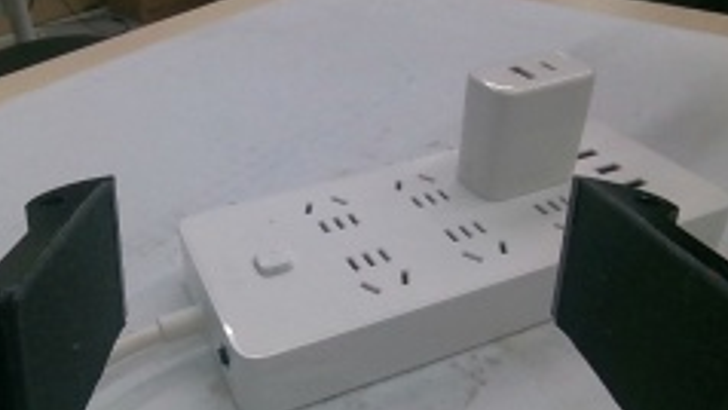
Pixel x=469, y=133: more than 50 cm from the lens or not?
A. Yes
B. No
B
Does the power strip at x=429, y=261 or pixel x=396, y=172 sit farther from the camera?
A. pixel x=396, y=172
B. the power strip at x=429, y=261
A
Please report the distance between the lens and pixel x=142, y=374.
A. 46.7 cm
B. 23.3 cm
B
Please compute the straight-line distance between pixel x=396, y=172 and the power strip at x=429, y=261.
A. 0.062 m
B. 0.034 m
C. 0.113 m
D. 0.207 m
A
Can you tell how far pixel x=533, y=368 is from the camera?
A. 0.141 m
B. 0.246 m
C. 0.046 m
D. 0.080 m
B
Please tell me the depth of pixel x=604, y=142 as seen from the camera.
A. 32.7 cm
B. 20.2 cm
A
